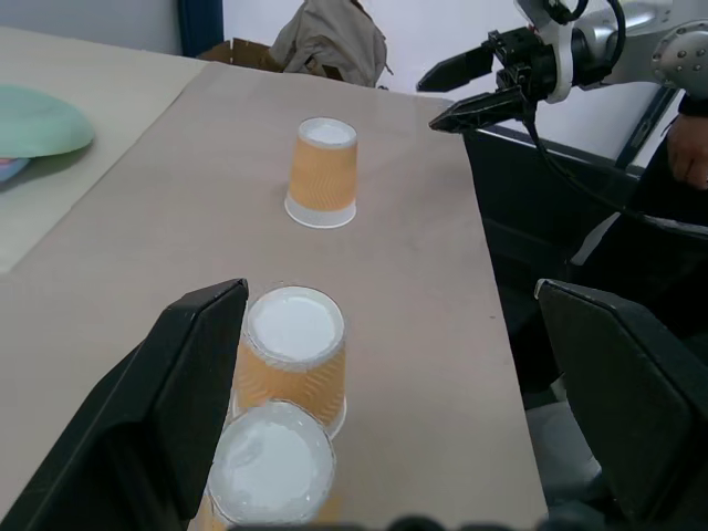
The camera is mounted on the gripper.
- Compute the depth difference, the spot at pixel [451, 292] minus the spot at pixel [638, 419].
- 12.2 inches
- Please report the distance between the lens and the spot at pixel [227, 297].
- 3.5 inches
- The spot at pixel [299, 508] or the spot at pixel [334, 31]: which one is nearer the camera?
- The spot at pixel [299, 508]
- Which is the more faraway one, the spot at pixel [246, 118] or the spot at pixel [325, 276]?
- The spot at pixel [246, 118]
